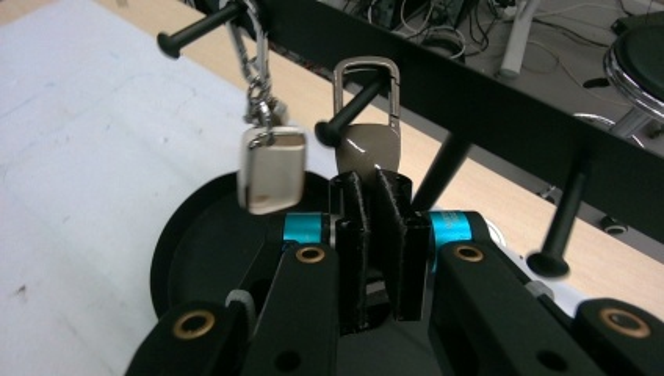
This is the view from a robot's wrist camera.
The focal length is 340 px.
**Question:** Is the smooth brown key tag near (368, 152) located more distant from the camera compared to the black oval tray near (198, 242)? Write 1 for yes and 0 for no.
**Answer:** 0

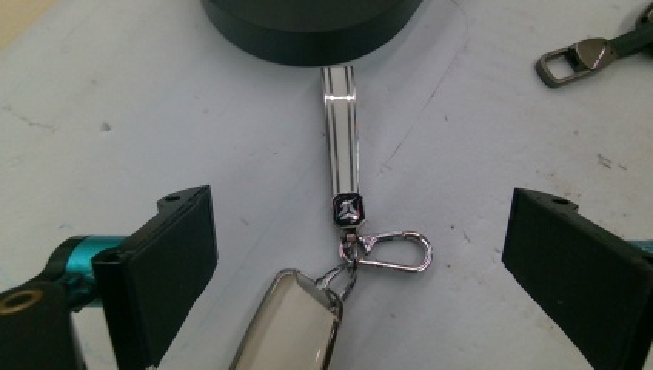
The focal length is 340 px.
**Question:** Is the fob near (288, 324) located more distant from the camera compared to the strap near (341, 131)? Write 1 for yes and 0 for no.
**Answer:** 0

